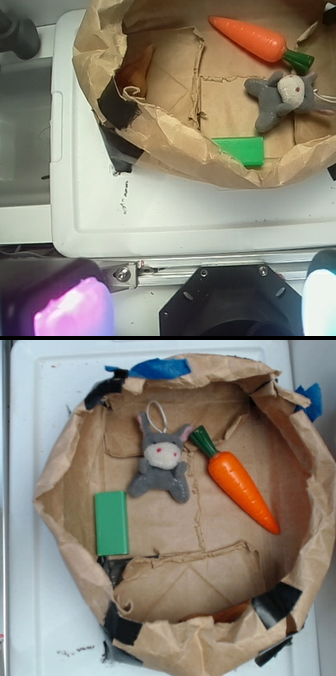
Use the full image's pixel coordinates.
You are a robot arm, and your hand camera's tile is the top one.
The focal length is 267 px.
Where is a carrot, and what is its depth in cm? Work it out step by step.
Position in the image: (249, 37)
Edges: (254, 53), (266, 28)
Apparent span = sqrt((266 - 254)^2 + (53 - 28)^2) = 28 px
True span ≈ 2.9 cm
Distance from the camera = focal length * true span / apparent span = 267 * 2.9 / 28 = 27.7 cm
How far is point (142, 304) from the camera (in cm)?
29.1
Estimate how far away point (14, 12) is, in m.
0.303
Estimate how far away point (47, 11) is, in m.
0.313
